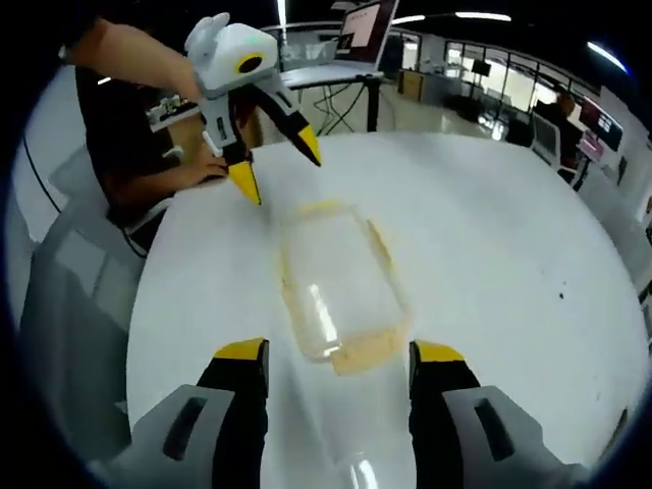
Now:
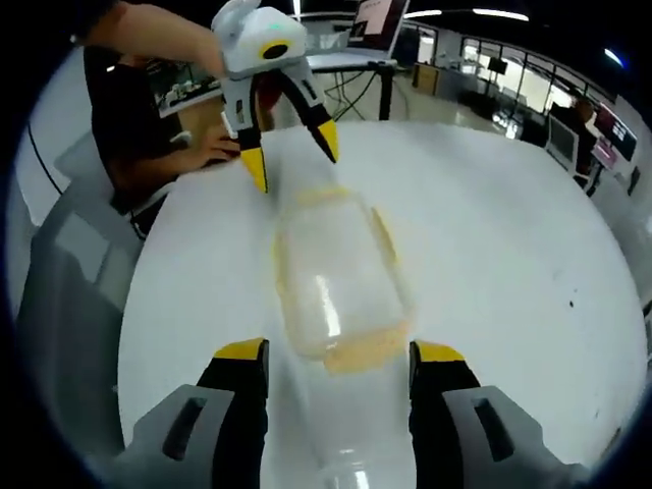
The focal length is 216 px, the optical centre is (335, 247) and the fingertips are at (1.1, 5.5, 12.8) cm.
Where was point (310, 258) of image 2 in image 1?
[309, 266]
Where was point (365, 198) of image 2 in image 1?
[359, 210]
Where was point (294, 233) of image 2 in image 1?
[293, 243]
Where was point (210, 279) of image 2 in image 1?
[213, 290]
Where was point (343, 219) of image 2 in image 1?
[339, 230]
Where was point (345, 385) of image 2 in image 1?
[350, 385]
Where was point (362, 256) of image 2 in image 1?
[359, 263]
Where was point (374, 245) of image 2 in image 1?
[370, 252]
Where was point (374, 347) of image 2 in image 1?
[376, 348]
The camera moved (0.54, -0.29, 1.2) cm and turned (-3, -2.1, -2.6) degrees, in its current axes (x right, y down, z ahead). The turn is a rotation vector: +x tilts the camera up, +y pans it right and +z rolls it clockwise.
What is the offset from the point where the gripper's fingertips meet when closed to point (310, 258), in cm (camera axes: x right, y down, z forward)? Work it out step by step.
Match in image 1: (309, 266)
Lens distortion: small
Corrected for the turn = (309, 266) rotated by (3, 2.1, 2.6) degrees = (316, 254)
Shift in x = 316 − 310 = 6 px, too small to triangulate
Depth by eye ≈ 21.0 cm
Right of the camera = (x − centre x) × depth / focal length = (310 − 335) × 21.0 / 216 = -2.4 cm
Down from the camera = (y − centre y) × depth / focal length = (258 − 247) × 21.0 / 216 = 1.1 cm
Offset = (right, down, depth) − fingertips = (-2.4, 1.1, 21.0) − (1.1, 5.5, 12.8) = (-3.5, -4.4, 8.2) cm
Is that point where the fingertips would close? no
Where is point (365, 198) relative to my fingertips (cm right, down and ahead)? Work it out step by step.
Match in image 1: (359, 210)
Lens distortion: small
Corrected for the turn = (359, 210) rotated by (3, 2.1, 2.6) degrees = (369, 199)
Shift in x = 369 − 365 = 4 px, too small to triangulate
Depth by eye ≈ 26.2 cm
Right of the camera ≈ 3.7 cm
Down from the camera ≈ -6.1 cm
Offset = (right, down, depth) − fingertips = (3.7, -6.1, 26.2) − (1.1, 5.5, 12.8) = (2.6, -11.6, 13.4) cm
Is that point where the fingertips would close? no
